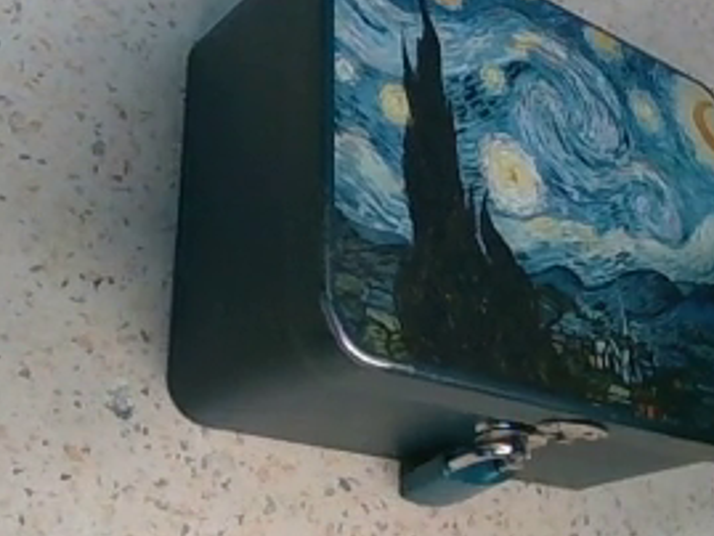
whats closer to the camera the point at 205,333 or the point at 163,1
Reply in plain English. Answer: Of the point at 163,1 and the point at 205,333, the one nearer the lens is the point at 205,333.
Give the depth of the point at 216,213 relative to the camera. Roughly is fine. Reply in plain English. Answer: The camera is separated from the point at 216,213 by 27 cm.
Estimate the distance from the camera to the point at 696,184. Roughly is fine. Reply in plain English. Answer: The estimated depth of the point at 696,184 from the camera is 33 cm.
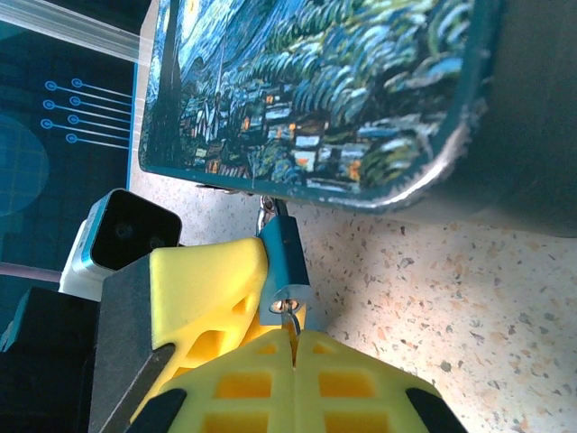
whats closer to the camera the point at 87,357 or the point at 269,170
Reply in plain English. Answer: Of the point at 269,170 and the point at 87,357, the one nearer the lens is the point at 269,170.
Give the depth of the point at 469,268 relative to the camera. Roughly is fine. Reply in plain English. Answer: The camera is separated from the point at 469,268 by 11 cm.
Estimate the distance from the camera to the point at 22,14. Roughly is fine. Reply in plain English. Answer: The estimated depth of the point at 22,14 from the camera is 61 cm.
